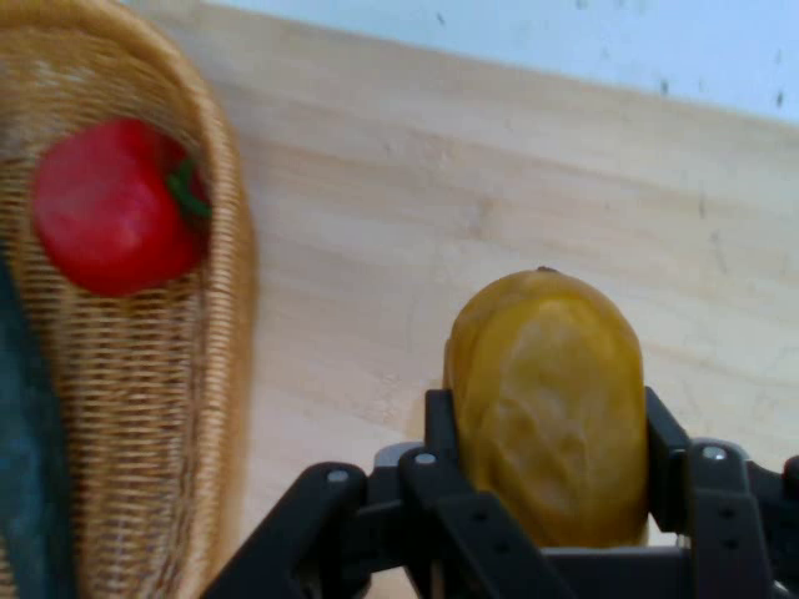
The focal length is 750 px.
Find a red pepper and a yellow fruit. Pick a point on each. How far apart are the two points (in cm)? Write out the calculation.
Red pepper: at (120, 202), depth: about 30.7 cm
Yellow fruit: at (544, 373), depth: about 15.4 cm
Gap in the image plane: about 15.2 cm
Depth gap = 30.7 - 15.4 = 15.3 cm
Straight-line distance = sqrt(gap in the image plane^2 + depth gap^2) = sqrt(15.2^2 + 15.3^2) = 21.6 cm
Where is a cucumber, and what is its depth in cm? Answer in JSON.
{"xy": [34, 474], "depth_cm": 31.1}
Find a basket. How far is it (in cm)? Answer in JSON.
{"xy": [147, 367], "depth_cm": 35.6}
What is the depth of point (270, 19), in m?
0.411
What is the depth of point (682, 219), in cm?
33.8
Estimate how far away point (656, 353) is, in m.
0.322
